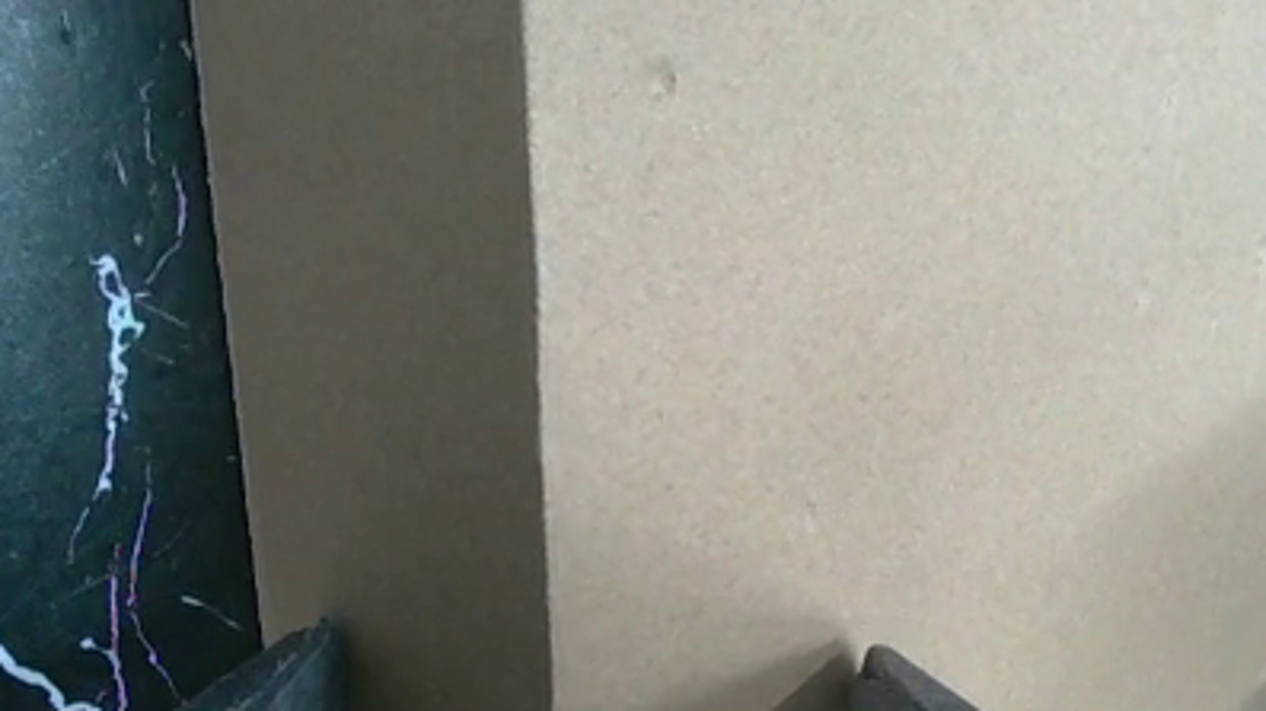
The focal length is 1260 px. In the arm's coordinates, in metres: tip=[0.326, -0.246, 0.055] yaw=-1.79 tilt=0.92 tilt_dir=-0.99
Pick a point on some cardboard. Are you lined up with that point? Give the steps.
Cardboard: at (779, 167)
Spot straight below the gripper: (590, 671)
Error right in the image ≈ 0.003 m
Error up in the image ≈ 0.058 m
Image right, in the arm's axes = (cos(yaw), sin(yaw)) = (cos(-1.79), sin(-1.79)) = (-0.217, -0.976)
Image up, in the arm's axes = (-sin(yaw), cos(yaw)) = (0.976, -0.217)
Move = error right × image right + error up × image up = 0.003 × (-0.217, -0.976) + 0.058 × (0.976, -0.217) = (0.056, -0.016) m
Goal = tip + move = (0.326, -0.246) + (0.056, -0.016) = (0.382, -0.262) m
Length of the move = √(0.056² + (-0.016)²) = 0.058 m
Lined up (within 0.02 m)? 0.058 ≥ 0.02, so no
